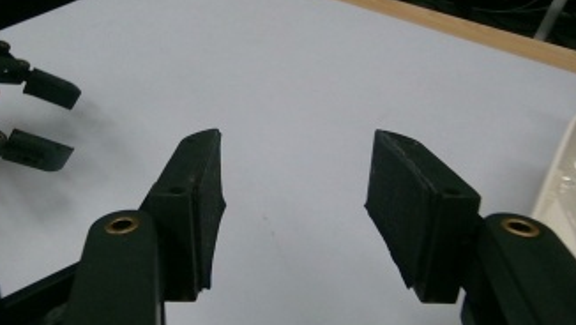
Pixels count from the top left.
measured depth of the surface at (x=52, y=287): 65 mm
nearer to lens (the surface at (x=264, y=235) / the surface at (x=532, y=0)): The surface at (x=264, y=235)
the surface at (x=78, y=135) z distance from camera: 332 mm
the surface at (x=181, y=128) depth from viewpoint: 337 mm
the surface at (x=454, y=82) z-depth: 376 mm
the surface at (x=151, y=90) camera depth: 373 mm
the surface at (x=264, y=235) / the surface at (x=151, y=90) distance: 202 mm
